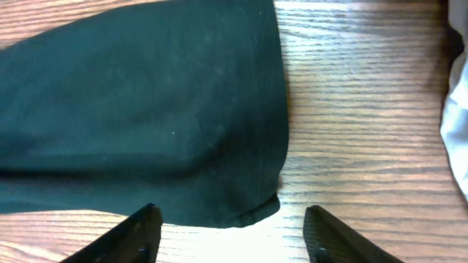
Q1. Tell me the along-axis distance from the gripper's tips to the dark cloth seen at <143, 115>. Report lengths in m.
A1. 0.098m

Q2. How should I move — left/right, up/down — so the gripper aims at the dark cloth seen at <143, 115>? Report lengths in m.
A2. left by 0.068m, then up by 0.006m

